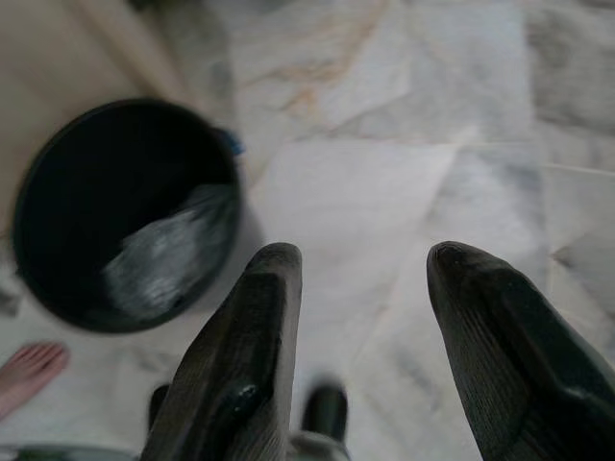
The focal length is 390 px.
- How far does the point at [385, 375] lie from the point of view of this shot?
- 652 mm or so.
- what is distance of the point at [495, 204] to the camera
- Its depth is about 702 mm.
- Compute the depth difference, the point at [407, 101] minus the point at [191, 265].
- 174 mm more distance.
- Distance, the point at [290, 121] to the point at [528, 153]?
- Approximately 461 mm.
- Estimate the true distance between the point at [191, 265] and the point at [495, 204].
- Close to 537 mm.
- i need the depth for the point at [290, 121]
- Somewhere near 788 mm.
